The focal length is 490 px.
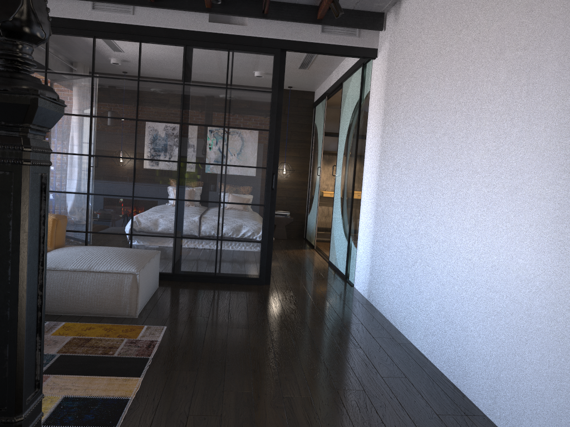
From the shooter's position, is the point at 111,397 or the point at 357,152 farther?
the point at 357,152

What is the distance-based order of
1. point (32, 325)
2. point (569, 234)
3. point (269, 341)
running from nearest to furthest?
point (32, 325) < point (569, 234) < point (269, 341)

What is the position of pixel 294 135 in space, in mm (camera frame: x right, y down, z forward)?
(180, -1508, 9141)

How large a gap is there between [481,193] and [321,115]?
18.6 feet

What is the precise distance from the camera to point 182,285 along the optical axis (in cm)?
478

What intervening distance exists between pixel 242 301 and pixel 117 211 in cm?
158

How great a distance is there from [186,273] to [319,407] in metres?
2.82

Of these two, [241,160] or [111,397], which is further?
[241,160]

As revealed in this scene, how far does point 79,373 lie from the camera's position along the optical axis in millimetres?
2591

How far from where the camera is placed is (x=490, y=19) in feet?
8.77

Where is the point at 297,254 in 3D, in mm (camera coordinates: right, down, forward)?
(184, 554, 7250)

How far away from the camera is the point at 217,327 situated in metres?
3.56

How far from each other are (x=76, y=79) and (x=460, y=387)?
4208 mm

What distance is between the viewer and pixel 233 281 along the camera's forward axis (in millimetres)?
4993

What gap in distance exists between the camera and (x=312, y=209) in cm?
842

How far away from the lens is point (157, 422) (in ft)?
7.09

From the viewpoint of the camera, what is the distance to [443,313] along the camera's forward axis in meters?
3.02

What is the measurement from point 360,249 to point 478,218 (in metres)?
2.49

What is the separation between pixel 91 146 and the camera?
477 centimetres

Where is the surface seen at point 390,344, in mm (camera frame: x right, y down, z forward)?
(734, 894, 3435)

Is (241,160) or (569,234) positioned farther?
(241,160)

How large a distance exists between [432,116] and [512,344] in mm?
1701

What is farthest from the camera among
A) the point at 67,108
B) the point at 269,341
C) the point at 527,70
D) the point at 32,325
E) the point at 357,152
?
the point at 357,152
